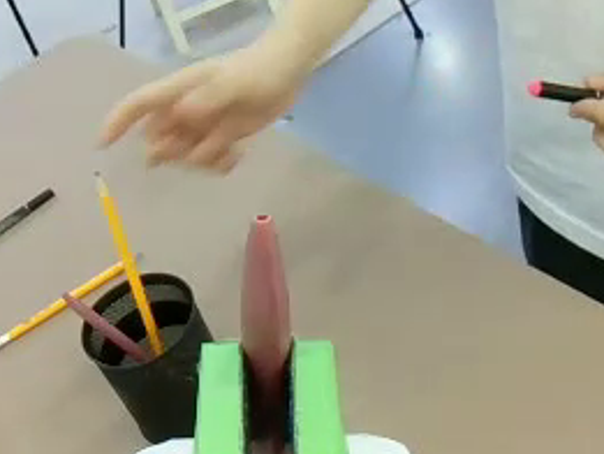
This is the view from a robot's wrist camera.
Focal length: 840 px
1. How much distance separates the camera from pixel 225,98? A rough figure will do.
Around 0.61 metres
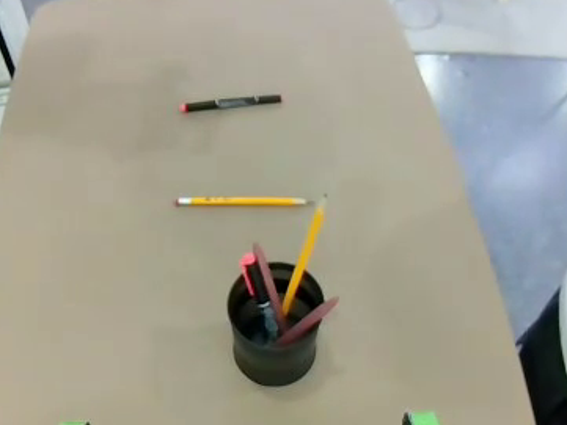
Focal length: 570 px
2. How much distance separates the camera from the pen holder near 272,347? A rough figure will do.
Around 0.46 metres
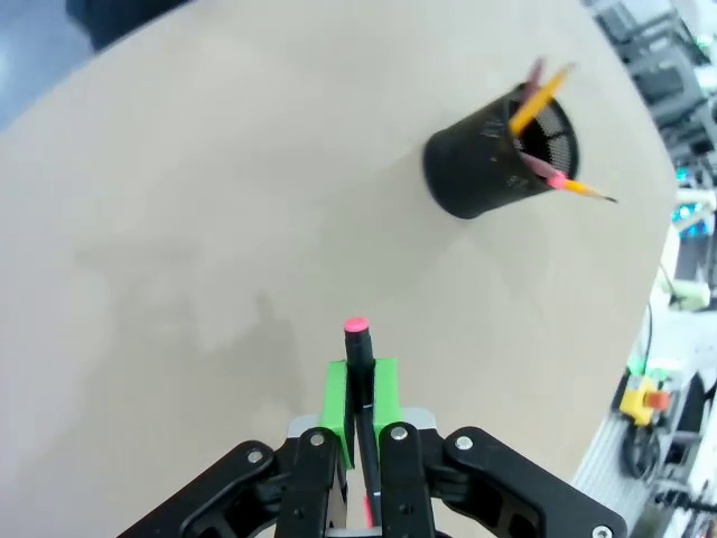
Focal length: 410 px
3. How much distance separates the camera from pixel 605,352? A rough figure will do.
Around 0.43 metres
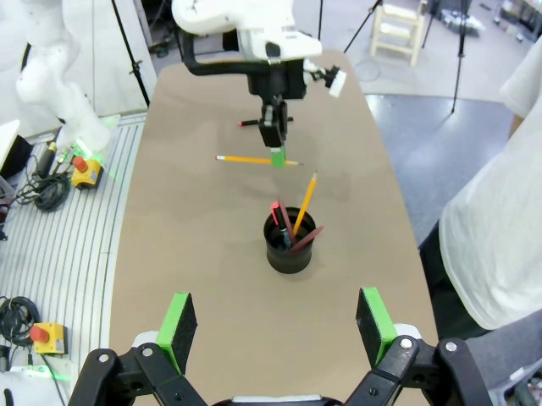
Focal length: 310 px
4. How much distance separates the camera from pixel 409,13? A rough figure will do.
Around 2.15 metres
